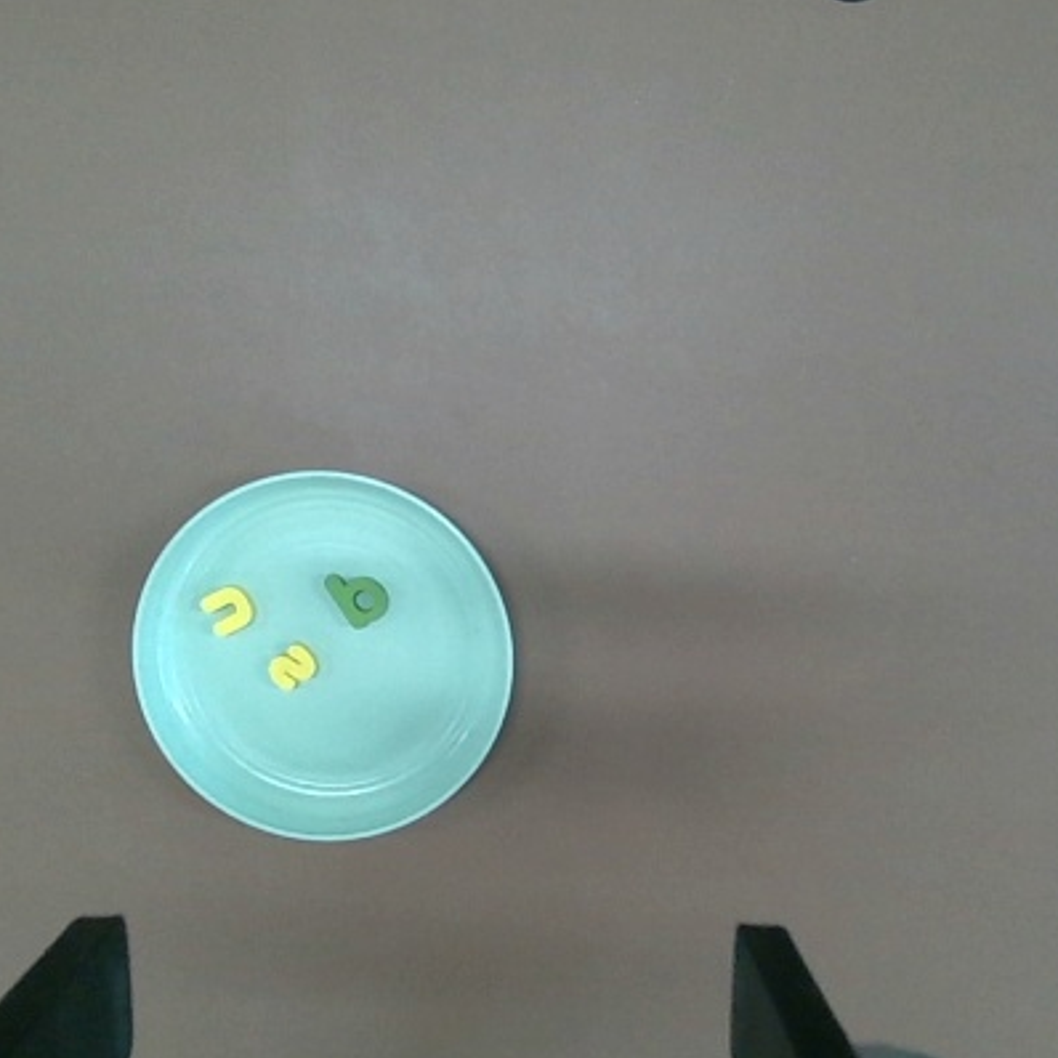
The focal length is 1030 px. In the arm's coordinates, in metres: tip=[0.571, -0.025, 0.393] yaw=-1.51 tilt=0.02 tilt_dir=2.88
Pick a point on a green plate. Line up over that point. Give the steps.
Green plate: pixel (325, 655)
Where the gripper would land: (486, 591)
Gap right in the image ≈ -0.087 m
Gap up in the image ≈ -0.037 m
Image right, in the arm's axes = (cos(yaw), sin(yaw)) = (cos(-1.51), sin(-1.51)) = (0.061, -0.998)
Image up, in the arm's axes = (-sin(yaw), cos(yaw)) = (0.998, 0.061)
Move = gap right * image right + gap up * image up = -0.087 * (0.061, -0.998) + (-0.037) * (0.998, 0.061) = (-0.042, 0.085) m
New position = tip + move = (0.571, -0.025) + (-0.042, 0.085) = (0.529, 0.060) m
Length of the move = sqrt((-0.042)^2 + 0.085^2) = 0.095 m
Already lined up (within 0.02 m)? 0.095 >= 0.02, so no
